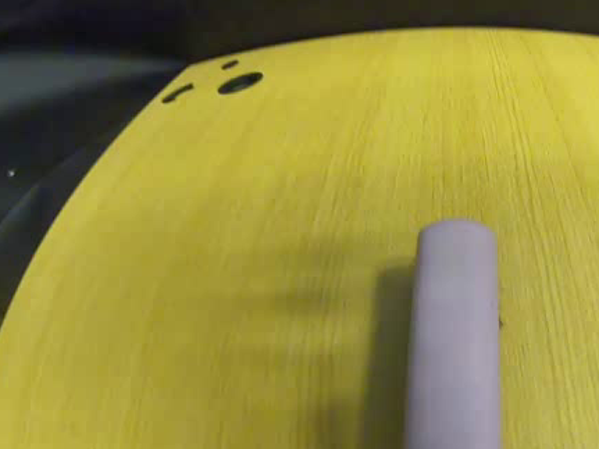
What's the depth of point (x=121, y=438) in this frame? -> ~23.3 cm
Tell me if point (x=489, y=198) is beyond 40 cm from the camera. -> no
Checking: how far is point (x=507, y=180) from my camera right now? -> ~28.7 cm
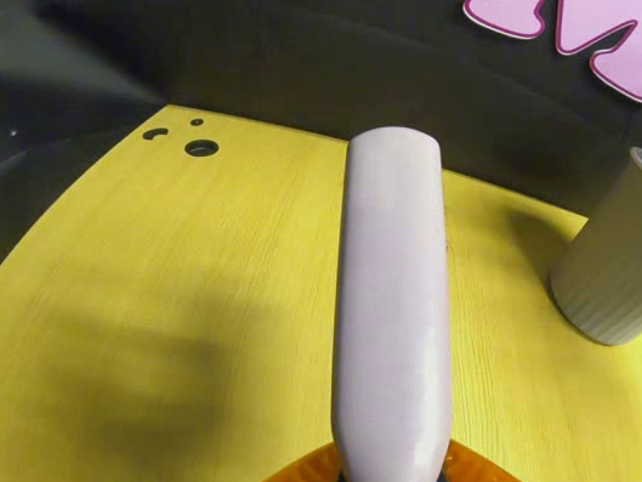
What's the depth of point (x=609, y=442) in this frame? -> ~31.6 cm
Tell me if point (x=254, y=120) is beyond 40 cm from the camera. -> yes
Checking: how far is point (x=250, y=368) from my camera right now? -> ~35.4 cm
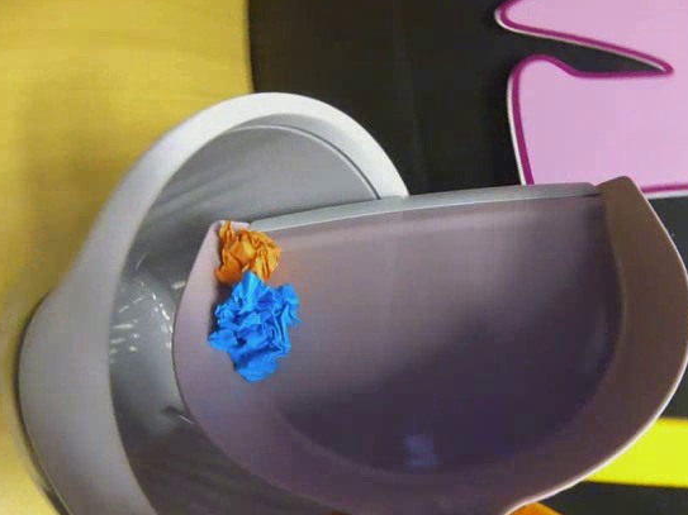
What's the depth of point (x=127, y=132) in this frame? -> ~34.5 cm
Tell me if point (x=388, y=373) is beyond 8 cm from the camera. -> yes
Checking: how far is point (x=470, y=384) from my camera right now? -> ~15.2 cm
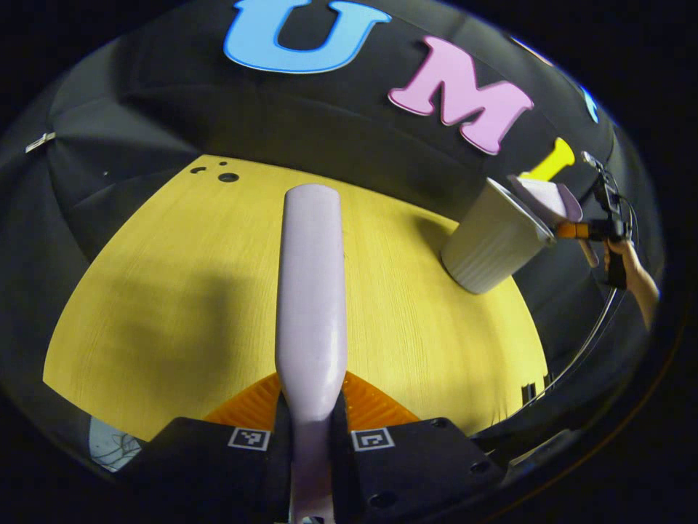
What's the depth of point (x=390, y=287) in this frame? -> ~45.5 cm
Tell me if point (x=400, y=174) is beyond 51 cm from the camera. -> yes
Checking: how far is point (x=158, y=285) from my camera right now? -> ~25.8 cm
